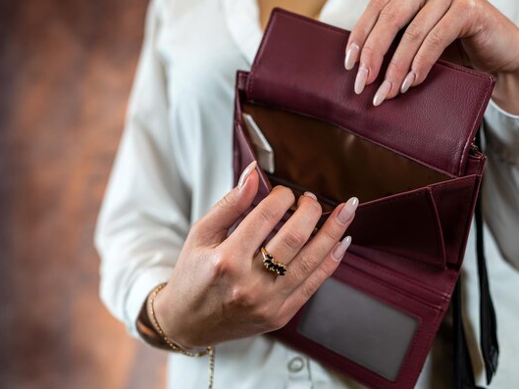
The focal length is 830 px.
Euclidean distance the wallet flap located at column 334, row 98 to the point at column 431, row 214 = 121 mm
Euclidean distance the point at column 426, row 97 to the point at column 366, row 86 = 48 mm
sensor-to-wallet flap distance = 657 mm
the point at column 366, row 86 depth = 642 mm
